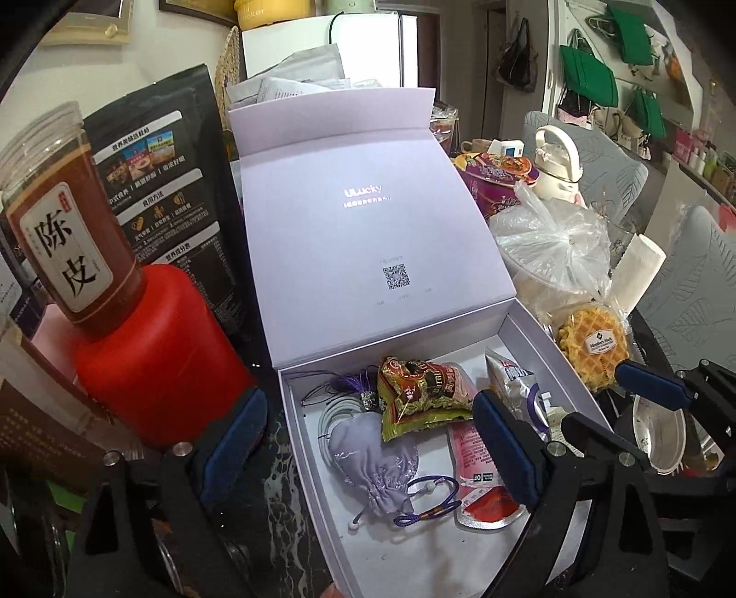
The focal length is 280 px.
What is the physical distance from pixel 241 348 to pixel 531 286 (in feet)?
0.967

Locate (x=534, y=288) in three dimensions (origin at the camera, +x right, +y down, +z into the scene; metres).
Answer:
(0.155, -0.021, 0.227)

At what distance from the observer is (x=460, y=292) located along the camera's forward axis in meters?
0.229

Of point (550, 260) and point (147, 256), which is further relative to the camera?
point (550, 260)

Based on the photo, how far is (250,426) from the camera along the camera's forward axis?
0.093m

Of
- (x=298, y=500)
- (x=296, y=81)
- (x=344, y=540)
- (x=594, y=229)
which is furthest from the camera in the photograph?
(x=296, y=81)

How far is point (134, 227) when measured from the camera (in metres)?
0.149

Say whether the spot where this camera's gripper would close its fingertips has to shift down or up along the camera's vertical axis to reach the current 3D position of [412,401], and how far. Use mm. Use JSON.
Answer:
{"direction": "down", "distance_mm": 20}

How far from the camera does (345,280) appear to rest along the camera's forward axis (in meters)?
0.220

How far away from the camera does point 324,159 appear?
0.821ft

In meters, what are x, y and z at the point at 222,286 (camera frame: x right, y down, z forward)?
(-0.126, -0.022, 0.226)

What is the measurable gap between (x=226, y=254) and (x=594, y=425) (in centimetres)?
27.7

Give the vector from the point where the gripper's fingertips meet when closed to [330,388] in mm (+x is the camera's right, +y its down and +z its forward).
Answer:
(-30, 32, 103)

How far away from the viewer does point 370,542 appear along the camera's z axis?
155mm

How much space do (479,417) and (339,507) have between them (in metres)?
0.144

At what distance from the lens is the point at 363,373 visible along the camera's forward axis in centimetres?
23.2

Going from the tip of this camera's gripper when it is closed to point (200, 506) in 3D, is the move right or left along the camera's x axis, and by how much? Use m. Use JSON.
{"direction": "left", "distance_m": 0.040}

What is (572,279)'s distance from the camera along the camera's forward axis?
0.686ft

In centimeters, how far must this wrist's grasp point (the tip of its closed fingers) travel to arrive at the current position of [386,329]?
8.7

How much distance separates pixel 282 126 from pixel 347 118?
0.069 m

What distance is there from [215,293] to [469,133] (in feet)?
10.807

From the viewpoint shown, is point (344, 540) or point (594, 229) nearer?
point (344, 540)

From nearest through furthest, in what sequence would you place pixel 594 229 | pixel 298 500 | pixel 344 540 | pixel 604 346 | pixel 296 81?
pixel 344 540 < pixel 298 500 < pixel 604 346 < pixel 594 229 < pixel 296 81

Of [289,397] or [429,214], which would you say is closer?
[289,397]

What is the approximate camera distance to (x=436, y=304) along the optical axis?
0.733 ft

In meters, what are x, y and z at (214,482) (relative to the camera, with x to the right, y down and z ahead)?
(-0.043, 0.049, 0.061)

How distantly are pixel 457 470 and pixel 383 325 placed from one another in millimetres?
128
